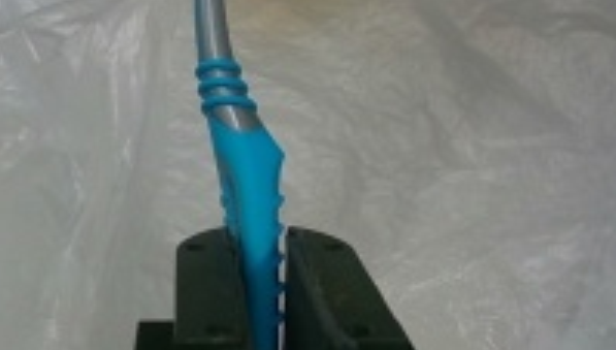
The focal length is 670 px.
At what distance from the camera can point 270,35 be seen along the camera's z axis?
321 mm

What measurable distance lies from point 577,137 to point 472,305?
96mm

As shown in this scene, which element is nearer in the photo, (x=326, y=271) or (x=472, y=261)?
(x=326, y=271)

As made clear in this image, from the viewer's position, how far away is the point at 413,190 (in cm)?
28.1

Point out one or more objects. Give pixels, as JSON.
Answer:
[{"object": "crumpled clear plastic bag", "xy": [512, 100]}]

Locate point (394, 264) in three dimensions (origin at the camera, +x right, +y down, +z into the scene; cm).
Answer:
(3.2, 3.4, 26.1)

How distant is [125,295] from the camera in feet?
0.784

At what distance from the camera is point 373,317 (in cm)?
8.1

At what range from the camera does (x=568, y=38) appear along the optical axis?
33.7cm

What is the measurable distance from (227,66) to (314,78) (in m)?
0.214

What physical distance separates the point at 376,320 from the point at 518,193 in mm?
219

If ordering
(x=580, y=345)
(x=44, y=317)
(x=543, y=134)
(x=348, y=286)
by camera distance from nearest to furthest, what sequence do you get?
(x=348, y=286) → (x=44, y=317) → (x=580, y=345) → (x=543, y=134)

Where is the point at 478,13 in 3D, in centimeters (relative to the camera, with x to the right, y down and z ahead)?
(7.8, -7.5, 34.2)

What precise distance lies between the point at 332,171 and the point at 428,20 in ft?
0.332

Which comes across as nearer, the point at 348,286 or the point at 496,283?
the point at 348,286

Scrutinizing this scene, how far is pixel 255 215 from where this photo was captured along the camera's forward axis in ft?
0.302

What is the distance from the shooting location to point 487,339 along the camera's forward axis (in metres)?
0.248

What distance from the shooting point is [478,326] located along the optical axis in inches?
9.86
